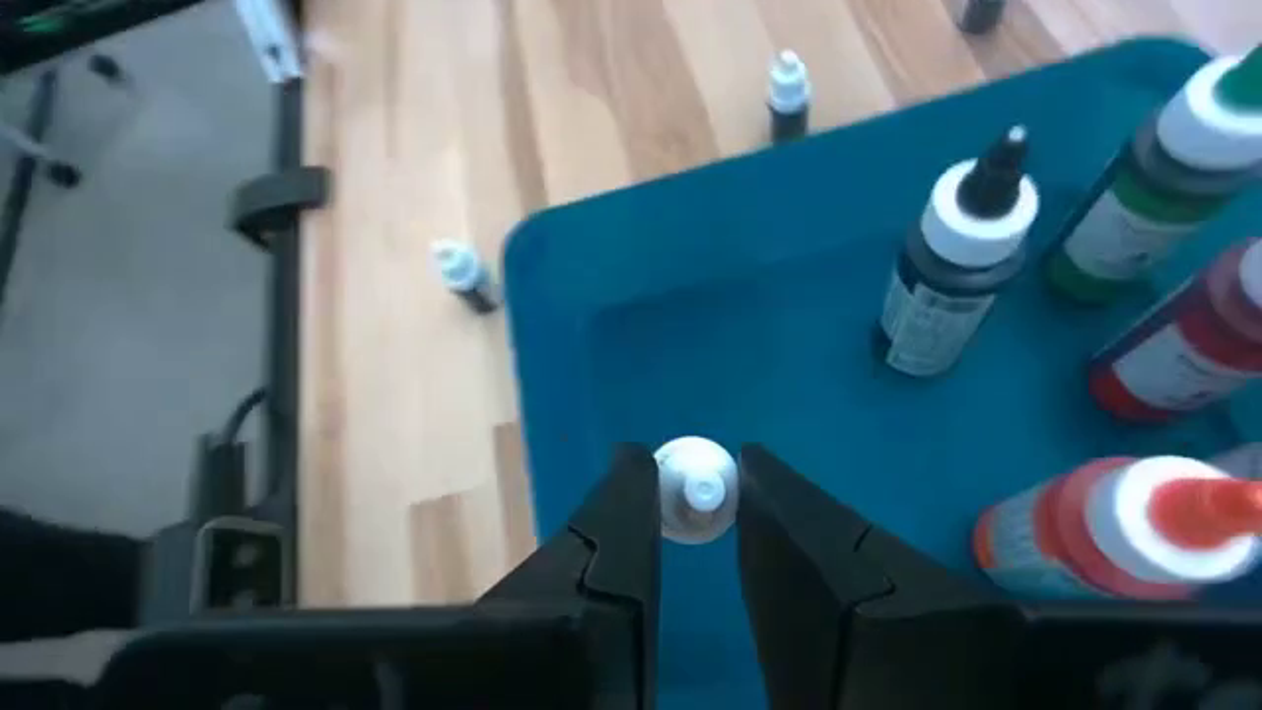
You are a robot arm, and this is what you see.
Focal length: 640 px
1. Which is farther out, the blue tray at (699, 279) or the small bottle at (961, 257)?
The blue tray
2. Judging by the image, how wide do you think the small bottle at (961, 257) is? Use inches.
1.2 inches
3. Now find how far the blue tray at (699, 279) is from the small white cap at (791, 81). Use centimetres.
9.5 centimetres
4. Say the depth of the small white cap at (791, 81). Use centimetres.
28.1 centimetres
